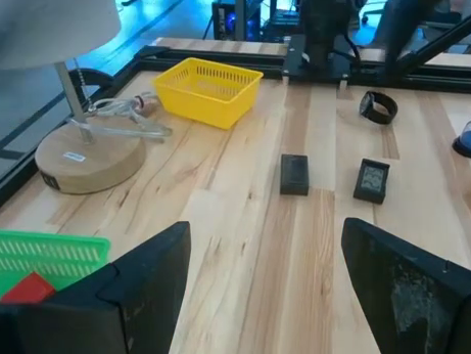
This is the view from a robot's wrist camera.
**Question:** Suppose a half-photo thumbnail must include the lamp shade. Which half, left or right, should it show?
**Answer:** left

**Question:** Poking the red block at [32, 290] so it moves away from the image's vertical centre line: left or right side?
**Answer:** right

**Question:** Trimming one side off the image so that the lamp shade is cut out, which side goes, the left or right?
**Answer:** left

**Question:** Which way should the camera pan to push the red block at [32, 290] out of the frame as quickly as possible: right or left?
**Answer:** right

